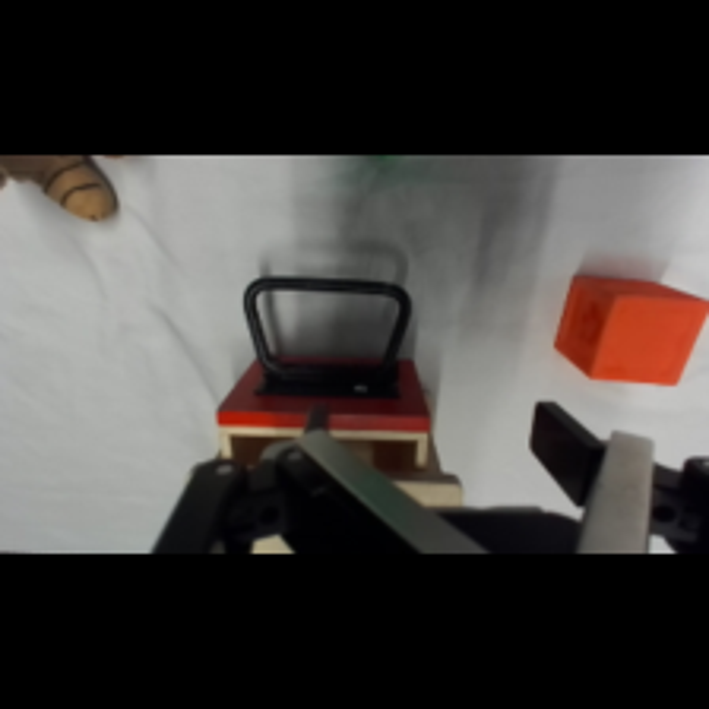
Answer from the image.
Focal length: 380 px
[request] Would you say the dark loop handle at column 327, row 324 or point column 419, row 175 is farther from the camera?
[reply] The dark loop handle at column 327, row 324
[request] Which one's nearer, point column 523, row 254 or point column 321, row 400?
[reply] Point column 321, row 400
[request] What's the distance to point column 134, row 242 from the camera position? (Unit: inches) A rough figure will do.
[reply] Roughly 11 in
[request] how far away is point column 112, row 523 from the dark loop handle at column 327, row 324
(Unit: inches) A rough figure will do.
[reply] Roughly 12 in
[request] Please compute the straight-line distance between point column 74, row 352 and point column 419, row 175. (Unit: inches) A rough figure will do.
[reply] Roughly 11 in
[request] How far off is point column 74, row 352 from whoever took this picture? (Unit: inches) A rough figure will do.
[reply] Roughly 12 in
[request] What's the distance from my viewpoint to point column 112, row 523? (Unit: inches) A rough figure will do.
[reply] Roughly 15 in
